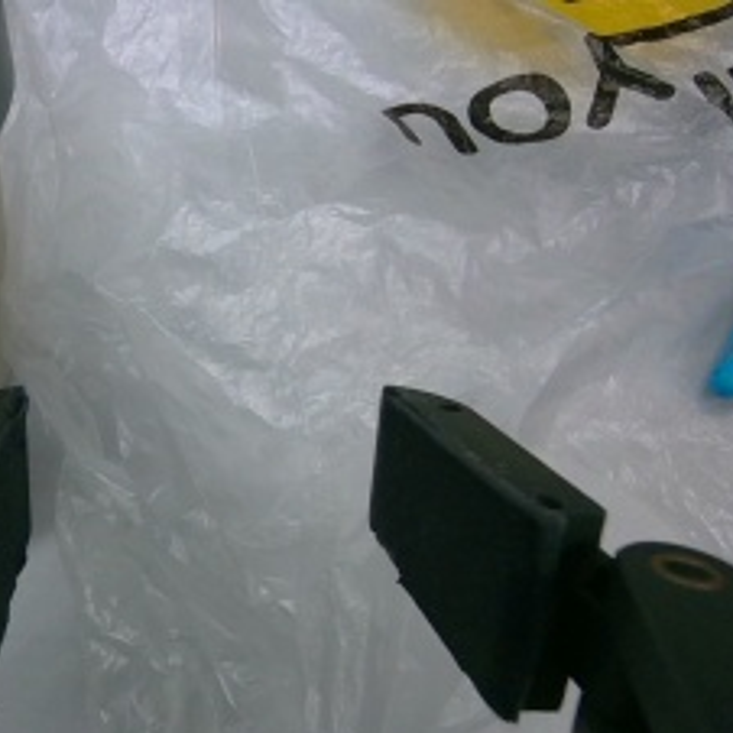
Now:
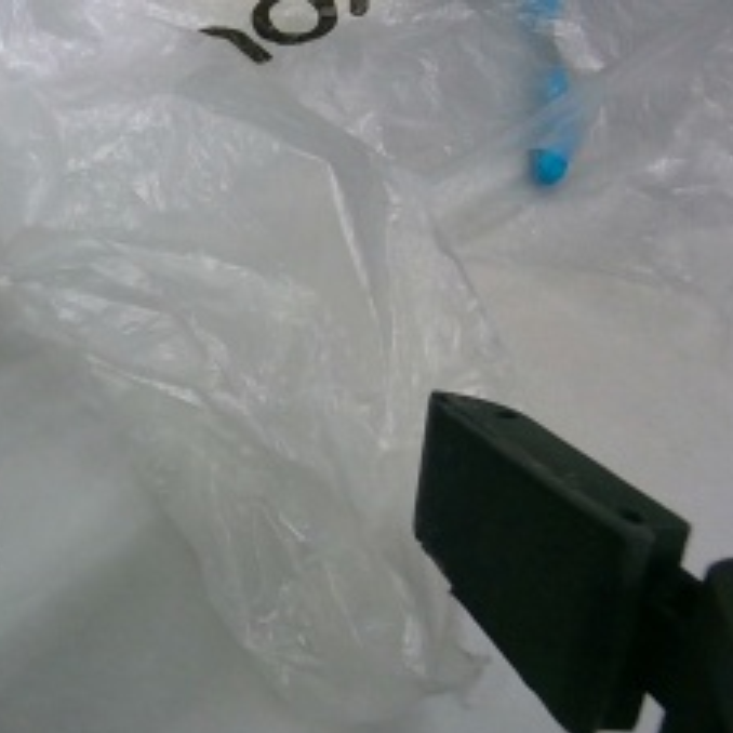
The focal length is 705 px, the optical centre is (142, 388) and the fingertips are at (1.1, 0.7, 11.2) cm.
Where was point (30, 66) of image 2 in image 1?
[197, 110]
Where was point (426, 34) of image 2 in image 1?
[669, 156]
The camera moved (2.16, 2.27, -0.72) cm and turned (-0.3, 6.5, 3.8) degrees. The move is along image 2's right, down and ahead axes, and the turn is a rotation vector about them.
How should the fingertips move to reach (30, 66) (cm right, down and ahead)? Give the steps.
Same point in image 1: (197, 110)
Lens distortion: small
With the camera's turn undone = (197, 110) rotated by (0.3, -6.5, -3.8) degrees = (98, 106)
Parallax in x = 98 - 30 = 68 px
Pixels from centre = 98 - 142 = -44 px
Depth = (focal length · move right - pixels from centre · move ahead) / parallax = (705 · 2.16 - (-44) · (-0.72)) / 68 = (1522.8 - 31.68) / 68 = 1491.12 / 68 = 21.9 cm
Right of the camera = (x - centre x) · depth / focal length = (30 - 142) · 21.9 / 705 = -3.5 cm
Down from the camera = (y - centre y) · depth / focal length = (66 - 388) · 21.9 / 705 = -10.0 cm
Offset = (right, down, depth) - fingertips = (-3.5, -10.0, 21.9) - (1.1, 0.7, 11.2) = (-4.6, -10.7, 10.7) cm
If I closed now, would that point be between the fingertips? no
